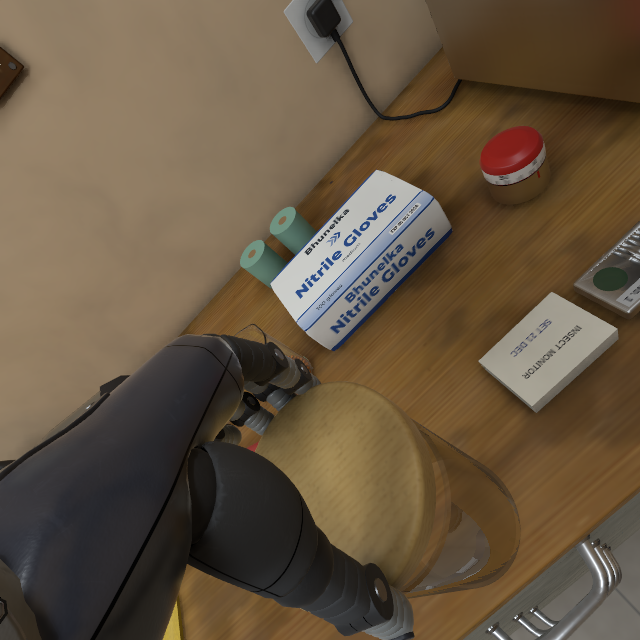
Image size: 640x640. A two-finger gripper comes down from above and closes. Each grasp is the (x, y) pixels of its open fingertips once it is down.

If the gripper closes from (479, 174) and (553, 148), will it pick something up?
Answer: Yes

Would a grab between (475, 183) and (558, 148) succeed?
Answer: Yes

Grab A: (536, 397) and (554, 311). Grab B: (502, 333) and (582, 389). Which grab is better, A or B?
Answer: B

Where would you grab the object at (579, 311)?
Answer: [[508, 326], [589, 383]]

